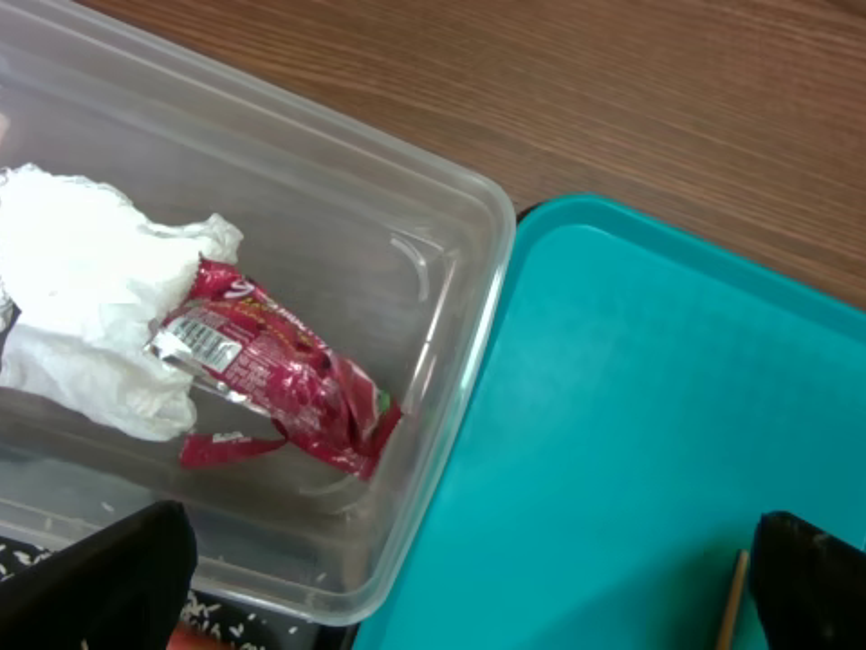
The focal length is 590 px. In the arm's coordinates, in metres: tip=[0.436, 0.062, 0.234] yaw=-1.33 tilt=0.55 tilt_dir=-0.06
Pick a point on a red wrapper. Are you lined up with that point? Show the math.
Red wrapper: pixel (233, 334)
Where the gripper would land: (397, 415)
Error right in the image ~ -0.074 m
Error up in the image ~ 0.040 m
Image right, in the arm's axes = (cos(yaw), sin(yaw)) = (cos(-1.33), sin(-1.33)) = (0.238, -0.971)
Image up, in the arm's axes = (-sin(yaw), cos(yaw)) = (0.971, 0.238)
Move = error right * image right + error up * image up = -0.074 * (0.238, -0.971) + 0.040 * (0.971, 0.238) = (0.021, 0.081) m
Goal = tip + move = (0.436, 0.062) + (0.021, 0.081) = (0.457, 0.143) m
Distance to move = sqrt(0.021**2 + 0.081**2) = 0.084 m
Lined up (within 0.02 m)? 0.084 >= 0.02, so no
